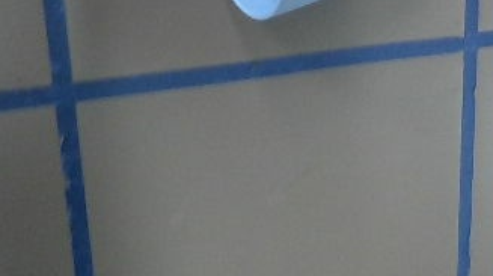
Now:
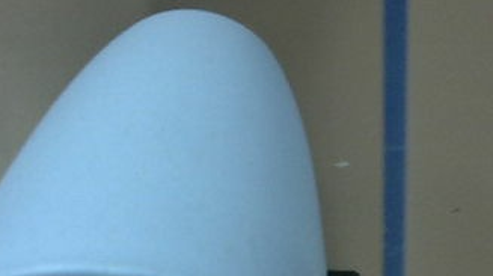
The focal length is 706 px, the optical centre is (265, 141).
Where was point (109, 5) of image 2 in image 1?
out of view
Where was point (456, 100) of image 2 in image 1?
out of view
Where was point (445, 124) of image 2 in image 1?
out of view
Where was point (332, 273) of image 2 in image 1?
on the gripper
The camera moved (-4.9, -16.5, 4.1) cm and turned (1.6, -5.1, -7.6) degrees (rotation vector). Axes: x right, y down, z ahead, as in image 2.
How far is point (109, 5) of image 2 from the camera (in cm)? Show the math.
Same point in image 1: out of view, so can't triangulate
Depth ≈ 25.3 cm
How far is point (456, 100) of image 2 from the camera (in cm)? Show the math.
Same point in image 1: out of view, so can't triangulate
Depth ≈ 29.6 cm
